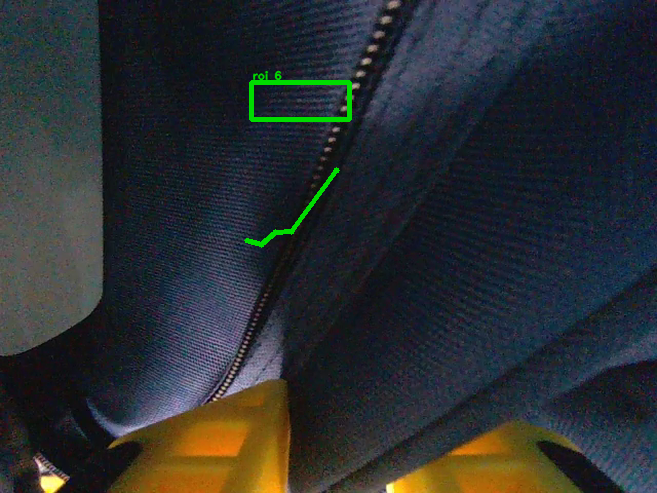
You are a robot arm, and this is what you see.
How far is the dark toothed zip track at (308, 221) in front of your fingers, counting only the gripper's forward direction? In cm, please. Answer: roughly 0.6 centimeters
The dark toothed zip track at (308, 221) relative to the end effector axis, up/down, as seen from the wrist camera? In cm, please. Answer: 4.2 centimeters up
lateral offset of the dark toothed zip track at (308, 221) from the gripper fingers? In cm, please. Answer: 0.6 centimeters to the left
